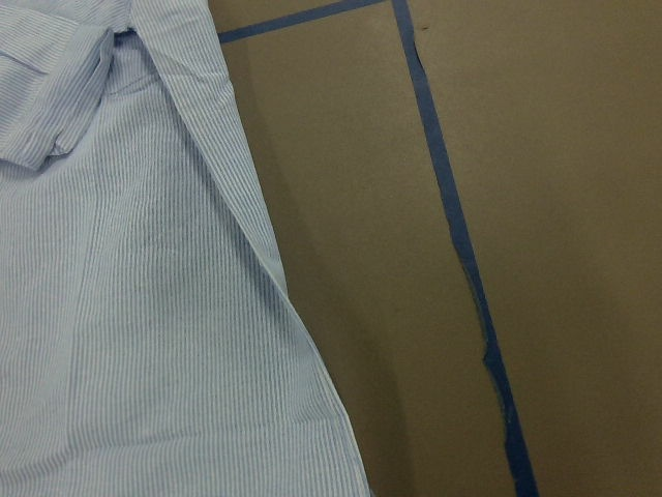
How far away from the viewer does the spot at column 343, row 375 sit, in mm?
From the viewpoint of this photo, the spot at column 343, row 375 is 254 mm away.
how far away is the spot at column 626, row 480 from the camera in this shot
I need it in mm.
The spot at column 626, row 480 appears at a camera distance of 218 mm.
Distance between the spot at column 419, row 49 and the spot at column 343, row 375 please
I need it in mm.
The 3D distance between the spot at column 419, row 49 and the spot at column 343, row 375 comes to 214 mm.
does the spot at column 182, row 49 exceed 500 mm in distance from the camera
no
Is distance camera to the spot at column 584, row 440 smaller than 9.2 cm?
no
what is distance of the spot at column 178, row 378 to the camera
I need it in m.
Along the camera's viewing axis, the spot at column 178, row 378 is 0.266 m out.
